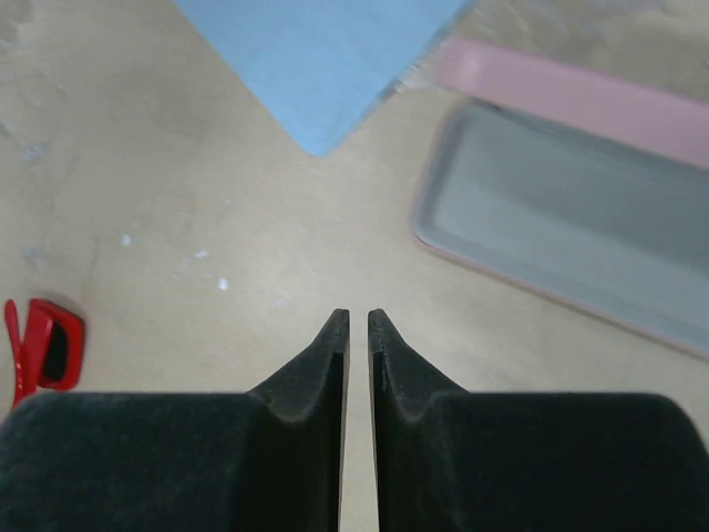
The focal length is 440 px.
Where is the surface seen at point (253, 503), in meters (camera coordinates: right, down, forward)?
(-0.009, 0.019, 0.036)

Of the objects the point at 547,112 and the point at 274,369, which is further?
the point at 274,369

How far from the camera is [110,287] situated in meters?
0.28

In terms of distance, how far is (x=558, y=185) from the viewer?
0.20m

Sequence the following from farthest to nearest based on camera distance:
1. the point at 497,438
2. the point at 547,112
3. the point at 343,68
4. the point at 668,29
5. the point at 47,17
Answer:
the point at 47,17 > the point at 343,68 > the point at 668,29 > the point at 547,112 > the point at 497,438

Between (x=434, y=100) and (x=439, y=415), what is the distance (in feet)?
0.64

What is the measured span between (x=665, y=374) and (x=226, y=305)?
23.0cm

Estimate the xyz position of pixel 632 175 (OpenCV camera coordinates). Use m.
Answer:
(0.117, -0.042, 0.186)

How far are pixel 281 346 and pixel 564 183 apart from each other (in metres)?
0.17

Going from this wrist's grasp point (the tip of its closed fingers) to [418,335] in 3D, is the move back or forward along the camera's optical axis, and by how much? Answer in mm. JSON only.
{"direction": "forward", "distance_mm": 79}

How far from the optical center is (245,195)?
0.24 meters

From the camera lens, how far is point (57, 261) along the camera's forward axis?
0.948ft

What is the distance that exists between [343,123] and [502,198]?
8.6cm

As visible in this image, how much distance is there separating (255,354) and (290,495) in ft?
0.71

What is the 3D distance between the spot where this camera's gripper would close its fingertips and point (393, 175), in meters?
0.09

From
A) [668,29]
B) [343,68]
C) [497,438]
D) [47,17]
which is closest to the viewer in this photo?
[497,438]

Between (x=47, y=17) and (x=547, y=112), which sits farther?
(x=47, y=17)

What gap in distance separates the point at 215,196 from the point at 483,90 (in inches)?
6.72

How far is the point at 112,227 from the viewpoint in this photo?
10.66 inches

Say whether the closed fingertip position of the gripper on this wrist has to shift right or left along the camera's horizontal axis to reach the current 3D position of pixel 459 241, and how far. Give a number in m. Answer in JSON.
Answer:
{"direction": "right", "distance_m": 0.048}

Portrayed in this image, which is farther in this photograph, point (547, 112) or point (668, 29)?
point (668, 29)

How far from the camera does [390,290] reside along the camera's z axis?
228mm

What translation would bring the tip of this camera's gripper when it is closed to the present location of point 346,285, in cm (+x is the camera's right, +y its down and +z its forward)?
(-0.7, -0.9, 8.5)

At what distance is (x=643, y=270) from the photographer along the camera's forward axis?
0.19 metres

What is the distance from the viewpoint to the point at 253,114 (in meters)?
0.23

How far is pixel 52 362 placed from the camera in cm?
29.9

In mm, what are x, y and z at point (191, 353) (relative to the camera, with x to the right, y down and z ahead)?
(-108, 51, 273)
